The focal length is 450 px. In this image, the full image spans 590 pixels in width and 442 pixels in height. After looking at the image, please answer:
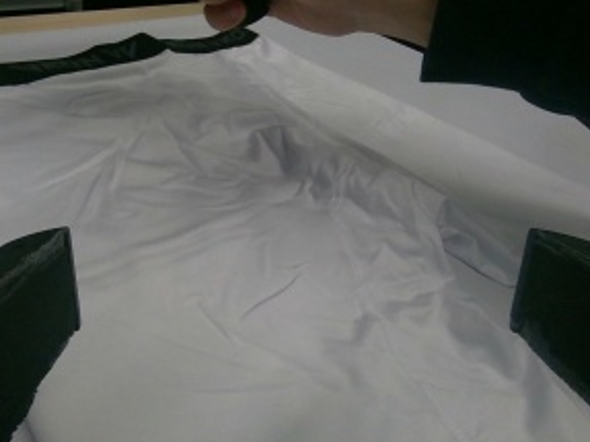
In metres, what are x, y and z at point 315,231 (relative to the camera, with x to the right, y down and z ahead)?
(0.011, 0.006, 0.257)

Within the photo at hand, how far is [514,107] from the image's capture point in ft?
1.715

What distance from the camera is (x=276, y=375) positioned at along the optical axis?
182mm

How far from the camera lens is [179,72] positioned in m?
0.375

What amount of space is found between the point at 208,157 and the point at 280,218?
0.231 feet

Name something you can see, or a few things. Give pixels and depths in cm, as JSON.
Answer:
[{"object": "waistband", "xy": [27, 66], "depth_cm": 31.3}, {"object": "wrinkled cloth", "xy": [231, 223], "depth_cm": 24.7}]

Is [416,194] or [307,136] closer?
[416,194]

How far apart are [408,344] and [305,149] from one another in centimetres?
16.7

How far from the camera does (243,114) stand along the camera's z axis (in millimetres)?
344

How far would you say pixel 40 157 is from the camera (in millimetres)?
246

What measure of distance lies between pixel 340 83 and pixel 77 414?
0.386m

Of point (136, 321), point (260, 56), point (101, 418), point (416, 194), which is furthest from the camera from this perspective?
point (260, 56)

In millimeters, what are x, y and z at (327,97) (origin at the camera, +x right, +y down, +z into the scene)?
(30, -115, 418)

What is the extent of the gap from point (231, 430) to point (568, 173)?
1.271 ft

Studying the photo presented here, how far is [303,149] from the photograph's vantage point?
1.078ft

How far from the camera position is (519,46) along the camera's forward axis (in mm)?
235

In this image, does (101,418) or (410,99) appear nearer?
(101,418)

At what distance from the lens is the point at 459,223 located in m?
0.282
